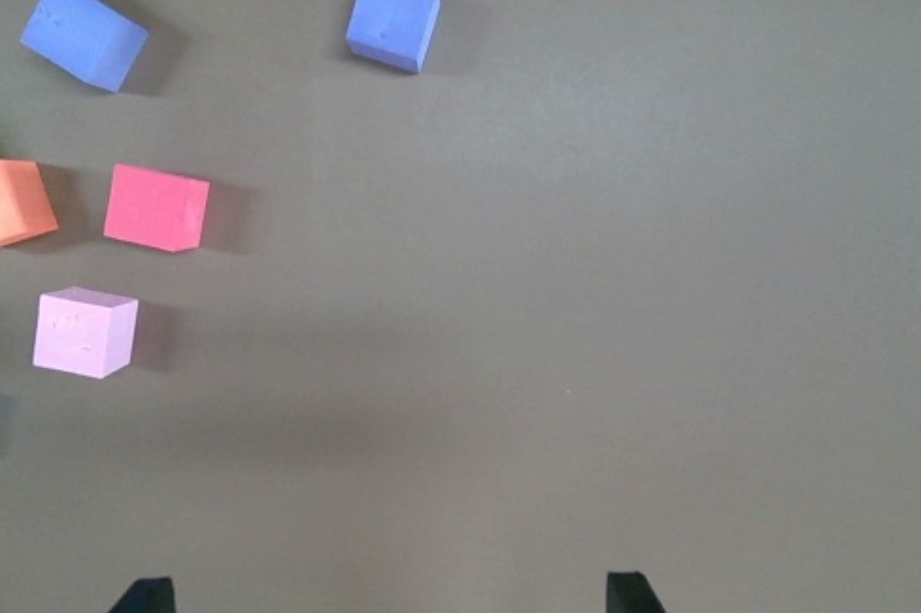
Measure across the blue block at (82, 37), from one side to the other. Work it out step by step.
Physical size ≈ 6.0 cm
Opposite edges: (63, 69), (103, 5)
Apparent size = √((103 − 63)² + (69 − 5)²) = 75 px
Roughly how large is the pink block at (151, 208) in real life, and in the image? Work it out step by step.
Physical size ≈ 7.5 cm
Opposite edges: (109, 199), (203, 219)
Apparent size = √((203 − 109)² + (219 − 199)²) = 96 px
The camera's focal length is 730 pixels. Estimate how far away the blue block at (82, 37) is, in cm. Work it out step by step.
Distance from the camera = focal length × physical size ÷ apparent size = 730 × 6.0 ÷ 75 = 58.4 cm
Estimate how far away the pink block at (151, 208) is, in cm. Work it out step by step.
Distance from the camera = focal length × physical size ÷ apparent size = 730 × 7.5 ÷ 96 = 57.0 cm
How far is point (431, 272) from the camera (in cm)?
66.2
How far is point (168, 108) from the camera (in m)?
0.640
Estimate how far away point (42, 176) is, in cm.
65.0
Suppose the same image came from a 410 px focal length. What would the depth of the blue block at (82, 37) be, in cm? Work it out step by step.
Distance from the camera = focal length × physical size ÷ apparent size = 410 × 6.0 ÷ 75 = 32.8 cm
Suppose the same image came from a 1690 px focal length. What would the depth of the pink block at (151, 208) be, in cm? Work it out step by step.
Distance from the camera = focal length × physical size ÷ apparent size = 1690 × 7.5 ÷ 96 = 132.0 cm
